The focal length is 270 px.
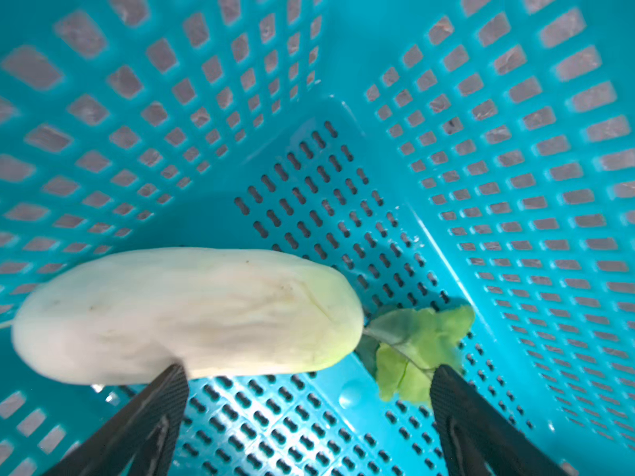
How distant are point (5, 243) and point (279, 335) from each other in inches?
3.47

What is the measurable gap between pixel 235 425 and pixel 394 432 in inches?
3.95

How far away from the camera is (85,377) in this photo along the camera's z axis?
0.09 metres

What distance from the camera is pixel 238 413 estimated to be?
14.9 centimetres

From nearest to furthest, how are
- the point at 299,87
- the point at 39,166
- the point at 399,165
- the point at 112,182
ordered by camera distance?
the point at 39,166 → the point at 112,182 → the point at 299,87 → the point at 399,165

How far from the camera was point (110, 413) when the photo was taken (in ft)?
0.43

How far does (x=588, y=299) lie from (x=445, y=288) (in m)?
0.06

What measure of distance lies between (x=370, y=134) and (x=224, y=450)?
18.3 cm

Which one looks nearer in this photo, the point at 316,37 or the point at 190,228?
the point at 316,37

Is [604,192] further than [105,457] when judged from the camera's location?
Yes

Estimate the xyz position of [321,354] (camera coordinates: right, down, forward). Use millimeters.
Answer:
(2, 45, 113)

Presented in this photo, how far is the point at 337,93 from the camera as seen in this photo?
14.4cm

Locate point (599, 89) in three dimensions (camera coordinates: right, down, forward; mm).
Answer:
(81, -40, 79)

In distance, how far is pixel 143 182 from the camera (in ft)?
0.31

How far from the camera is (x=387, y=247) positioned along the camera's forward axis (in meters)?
0.16

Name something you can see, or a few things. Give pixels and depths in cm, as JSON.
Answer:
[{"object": "long white vegetable", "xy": [186, 318], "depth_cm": 9.7}]

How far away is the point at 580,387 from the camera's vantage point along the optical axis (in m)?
0.17

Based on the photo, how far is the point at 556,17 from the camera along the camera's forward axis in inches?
2.92
